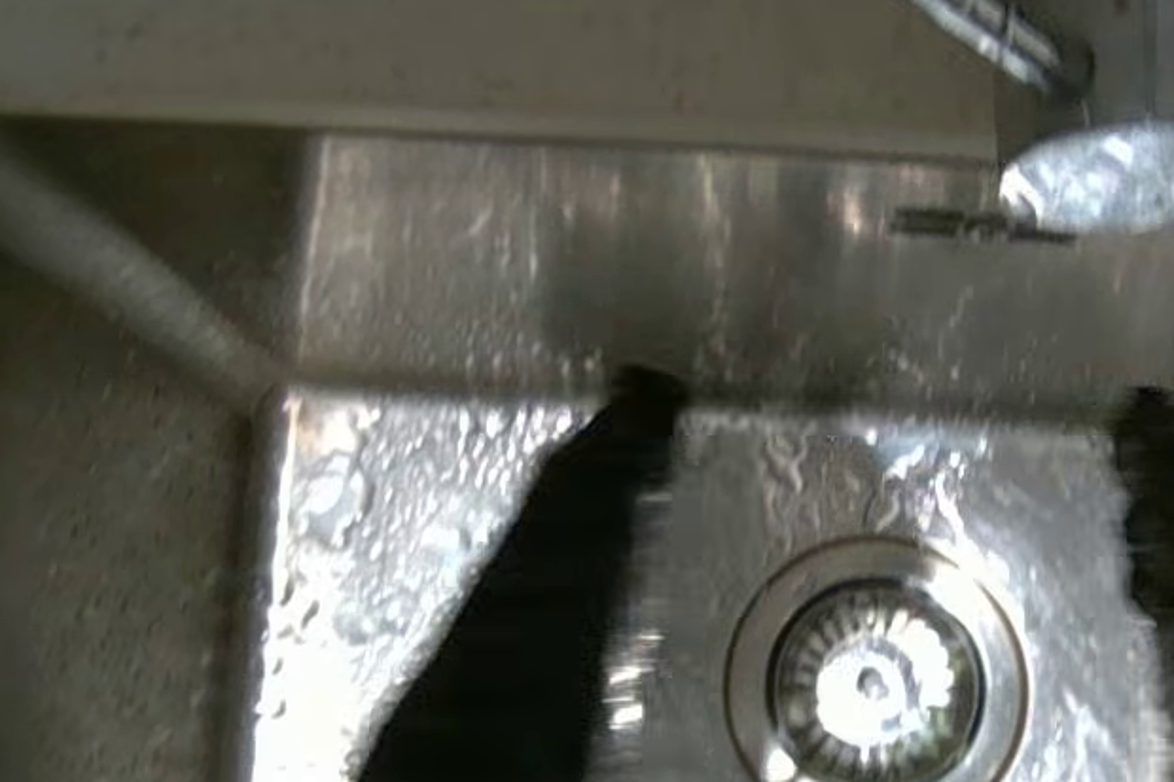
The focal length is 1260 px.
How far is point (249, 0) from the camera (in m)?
0.28
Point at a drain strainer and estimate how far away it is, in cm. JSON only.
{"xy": [877, 659], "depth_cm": 47.1}
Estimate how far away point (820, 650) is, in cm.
47.1
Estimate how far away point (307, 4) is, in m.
0.28
